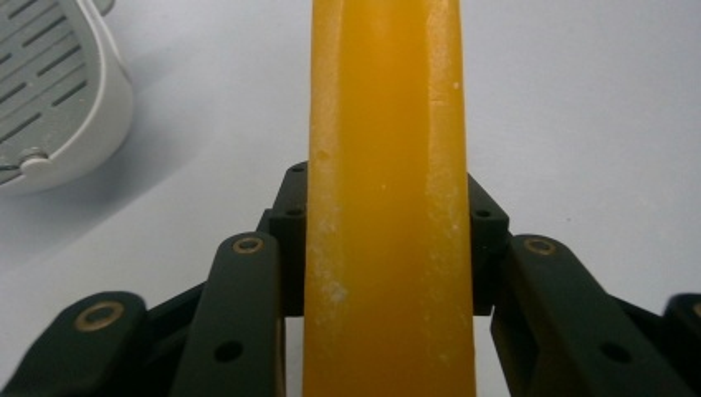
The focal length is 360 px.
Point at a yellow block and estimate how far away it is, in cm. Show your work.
Position in the image: (387, 305)
Edge pixels: (309, 198), (467, 198)
Size in the image = 467 − 309 = 158 px
Physical size ≈ 3.2 cm
Distance from the camera = focal length × physical size ÷ size in the image = 360 × 3.2 ÷ 158 = 7.3 cm
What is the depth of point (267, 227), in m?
0.088
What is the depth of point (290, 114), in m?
0.201
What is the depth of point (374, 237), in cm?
7.2
